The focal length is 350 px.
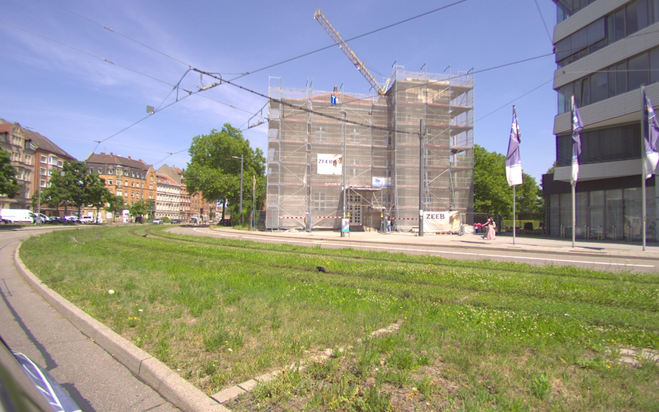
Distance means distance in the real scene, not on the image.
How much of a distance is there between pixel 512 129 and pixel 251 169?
5096 centimetres

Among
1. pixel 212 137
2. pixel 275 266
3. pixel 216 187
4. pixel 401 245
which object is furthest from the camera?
pixel 212 137

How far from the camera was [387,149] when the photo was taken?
35.7m

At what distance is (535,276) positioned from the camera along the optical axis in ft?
29.3

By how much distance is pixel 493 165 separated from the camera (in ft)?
198

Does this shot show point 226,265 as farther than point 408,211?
No

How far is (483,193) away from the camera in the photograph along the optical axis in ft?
198

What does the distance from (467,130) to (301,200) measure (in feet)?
59.6

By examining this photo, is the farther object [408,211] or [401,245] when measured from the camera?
[408,211]

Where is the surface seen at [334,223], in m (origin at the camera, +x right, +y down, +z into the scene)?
(0.46, 1.68, 35.66)

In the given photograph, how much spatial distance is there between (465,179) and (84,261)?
32631 millimetres

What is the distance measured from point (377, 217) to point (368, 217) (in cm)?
101

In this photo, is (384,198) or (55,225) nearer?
(384,198)

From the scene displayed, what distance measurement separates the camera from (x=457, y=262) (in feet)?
38.8

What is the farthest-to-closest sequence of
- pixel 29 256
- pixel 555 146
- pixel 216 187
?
pixel 216 187 → pixel 555 146 → pixel 29 256

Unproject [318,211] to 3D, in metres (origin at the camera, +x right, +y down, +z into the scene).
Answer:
(-1.10, 0.50, 35.77)

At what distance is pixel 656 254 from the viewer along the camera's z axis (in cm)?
1407

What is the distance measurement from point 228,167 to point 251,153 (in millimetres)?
4677

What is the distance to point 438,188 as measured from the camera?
3642 cm

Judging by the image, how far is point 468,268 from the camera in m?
10.5

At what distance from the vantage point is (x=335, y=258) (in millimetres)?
13067

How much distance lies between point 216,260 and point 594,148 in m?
28.8

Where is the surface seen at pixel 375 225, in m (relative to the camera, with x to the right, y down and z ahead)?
(4.73, 1.95, 36.57)
